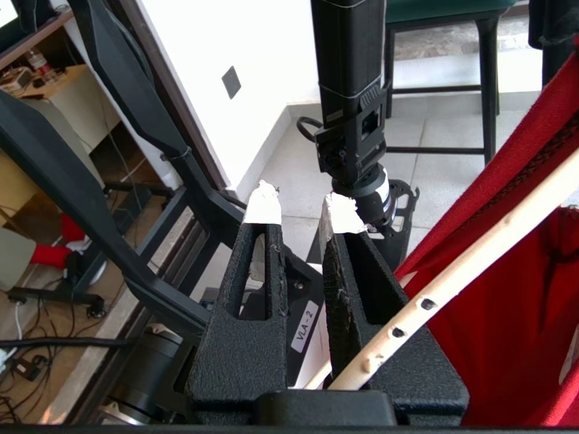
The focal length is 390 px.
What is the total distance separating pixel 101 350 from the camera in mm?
1134

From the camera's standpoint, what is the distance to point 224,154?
1.403 meters

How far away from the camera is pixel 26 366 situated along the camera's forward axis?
1.149m

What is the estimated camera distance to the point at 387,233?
62.0cm

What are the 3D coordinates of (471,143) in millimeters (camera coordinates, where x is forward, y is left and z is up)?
(1404, -635, 259)

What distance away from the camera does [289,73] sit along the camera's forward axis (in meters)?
1.788

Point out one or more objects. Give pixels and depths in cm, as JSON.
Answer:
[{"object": "stool", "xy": [486, 90], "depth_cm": 104.1}]

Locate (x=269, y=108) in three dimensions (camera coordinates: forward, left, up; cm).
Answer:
(166.3, 8.7, 46.3)

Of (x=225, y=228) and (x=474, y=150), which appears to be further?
(x=474, y=150)

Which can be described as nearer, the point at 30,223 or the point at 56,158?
the point at 56,158

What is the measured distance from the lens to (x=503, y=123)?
1.434 m

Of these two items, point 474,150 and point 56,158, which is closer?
point 56,158

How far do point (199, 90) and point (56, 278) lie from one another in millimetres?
848

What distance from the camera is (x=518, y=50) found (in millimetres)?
1394

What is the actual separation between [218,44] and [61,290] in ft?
3.179

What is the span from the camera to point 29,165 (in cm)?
17.3

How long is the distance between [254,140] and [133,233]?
59.5 cm

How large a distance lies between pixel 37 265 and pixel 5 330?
10.59 inches
